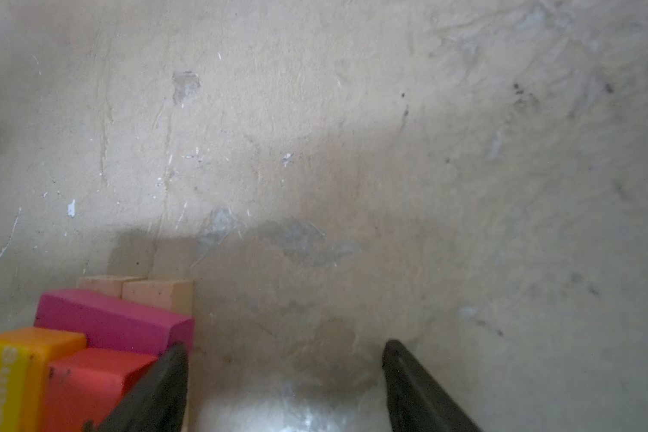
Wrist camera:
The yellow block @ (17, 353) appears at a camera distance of 8.9 centimeters.
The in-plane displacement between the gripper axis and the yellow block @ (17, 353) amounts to 8.1 centimeters left and 0.6 centimeters up.
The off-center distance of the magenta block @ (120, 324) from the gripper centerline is 5.4 centimeters left.
